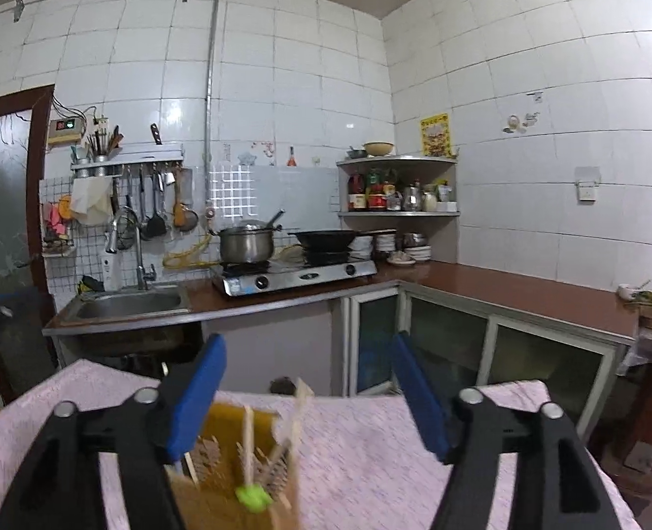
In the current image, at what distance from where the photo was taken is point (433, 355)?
1.333 metres

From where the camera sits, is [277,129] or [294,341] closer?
[294,341]

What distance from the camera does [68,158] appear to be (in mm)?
1026

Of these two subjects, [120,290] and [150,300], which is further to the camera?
[120,290]

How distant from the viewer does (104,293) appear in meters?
1.108

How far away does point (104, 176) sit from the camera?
106.9 centimetres

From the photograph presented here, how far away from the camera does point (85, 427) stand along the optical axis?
61mm

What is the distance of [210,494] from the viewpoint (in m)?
0.181

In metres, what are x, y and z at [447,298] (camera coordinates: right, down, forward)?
(0.505, 0.140, 1.181)

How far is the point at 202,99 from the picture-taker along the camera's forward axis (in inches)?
53.32

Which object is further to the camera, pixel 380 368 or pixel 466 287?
pixel 380 368

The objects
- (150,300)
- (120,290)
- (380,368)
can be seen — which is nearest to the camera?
(150,300)

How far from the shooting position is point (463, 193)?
1.656m

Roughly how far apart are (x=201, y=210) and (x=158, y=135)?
0.463m

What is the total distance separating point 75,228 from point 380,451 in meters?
1.574

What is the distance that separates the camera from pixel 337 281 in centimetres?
134.6

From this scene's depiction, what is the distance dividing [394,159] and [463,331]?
100.8 centimetres

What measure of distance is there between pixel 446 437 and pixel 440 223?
6.322 feet

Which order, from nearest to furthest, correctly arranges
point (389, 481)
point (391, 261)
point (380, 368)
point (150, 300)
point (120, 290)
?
point (389, 481)
point (150, 300)
point (120, 290)
point (380, 368)
point (391, 261)

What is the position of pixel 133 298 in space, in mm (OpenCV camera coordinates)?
(-830, 150, 1117)

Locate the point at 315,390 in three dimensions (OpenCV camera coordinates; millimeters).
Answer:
(-44, 599, 1366)

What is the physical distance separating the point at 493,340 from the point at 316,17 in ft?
7.233

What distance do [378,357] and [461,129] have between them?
54.76 inches
